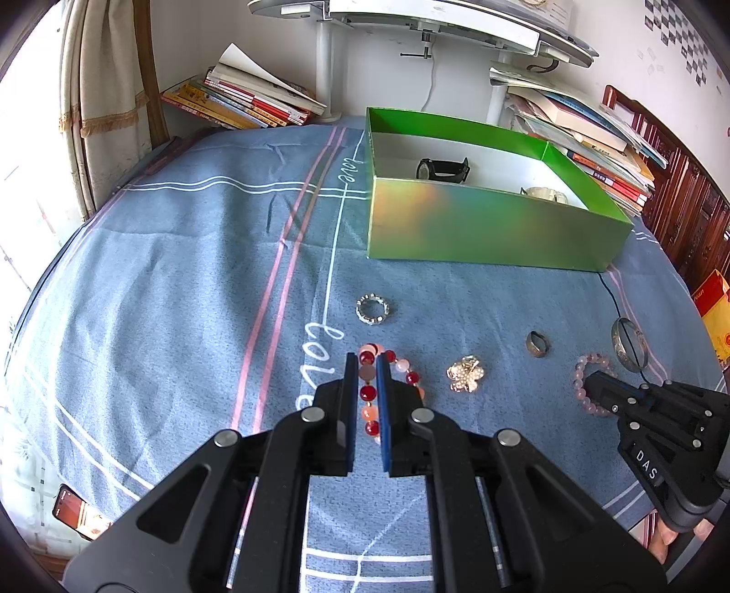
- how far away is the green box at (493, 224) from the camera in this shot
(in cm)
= 19.4
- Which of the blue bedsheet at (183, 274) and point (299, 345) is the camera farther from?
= blue bedsheet at (183, 274)
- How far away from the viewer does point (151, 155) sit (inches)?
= 13.8
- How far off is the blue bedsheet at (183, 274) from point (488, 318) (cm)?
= 25.3
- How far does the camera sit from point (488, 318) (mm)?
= 195
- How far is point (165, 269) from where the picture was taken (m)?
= 0.208
